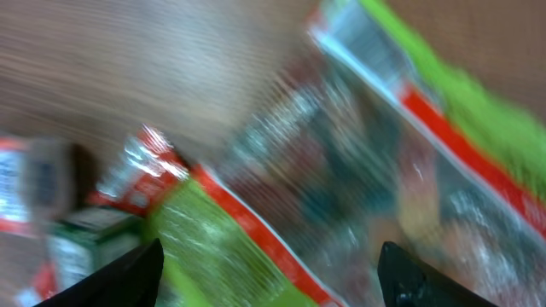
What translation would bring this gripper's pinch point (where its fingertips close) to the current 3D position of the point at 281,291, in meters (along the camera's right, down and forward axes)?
(0.005, 0.024, 0.021)

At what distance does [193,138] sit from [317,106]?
0.06 m

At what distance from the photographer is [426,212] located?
0.11 metres

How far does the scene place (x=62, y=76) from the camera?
160 millimetres

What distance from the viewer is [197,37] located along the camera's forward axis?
136 mm

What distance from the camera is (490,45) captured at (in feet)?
0.34

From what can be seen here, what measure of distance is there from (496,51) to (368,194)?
7.3cm

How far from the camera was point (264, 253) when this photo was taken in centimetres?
11.7

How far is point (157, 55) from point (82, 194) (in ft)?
0.30

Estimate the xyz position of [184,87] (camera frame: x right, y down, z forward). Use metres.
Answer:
(-0.043, -0.033, 0.139)

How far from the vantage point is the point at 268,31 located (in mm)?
127

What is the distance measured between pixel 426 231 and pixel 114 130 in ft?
0.53

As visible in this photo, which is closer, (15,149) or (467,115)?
(467,115)

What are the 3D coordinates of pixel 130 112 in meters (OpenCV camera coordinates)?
(-0.075, -0.021, 0.149)

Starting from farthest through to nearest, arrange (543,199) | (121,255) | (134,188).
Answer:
(134,188) → (121,255) → (543,199)

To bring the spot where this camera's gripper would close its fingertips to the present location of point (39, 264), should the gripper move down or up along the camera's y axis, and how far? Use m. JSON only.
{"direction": "down", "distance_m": 0.037}

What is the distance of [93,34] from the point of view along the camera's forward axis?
152 millimetres

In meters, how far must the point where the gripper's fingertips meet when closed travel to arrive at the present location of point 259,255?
0.02

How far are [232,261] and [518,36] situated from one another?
5.61 inches

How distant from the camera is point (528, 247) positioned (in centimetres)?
10.3

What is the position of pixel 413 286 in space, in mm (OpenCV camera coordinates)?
(38, 35, 73)

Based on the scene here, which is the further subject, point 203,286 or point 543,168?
point 203,286

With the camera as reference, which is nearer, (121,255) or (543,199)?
(543,199)

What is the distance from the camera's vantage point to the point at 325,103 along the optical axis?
0.400ft

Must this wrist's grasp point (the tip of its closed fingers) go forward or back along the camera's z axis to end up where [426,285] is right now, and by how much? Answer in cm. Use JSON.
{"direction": "back", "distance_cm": 2.8}

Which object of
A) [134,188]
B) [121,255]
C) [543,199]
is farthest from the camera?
[134,188]

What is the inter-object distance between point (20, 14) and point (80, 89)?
0.06 metres
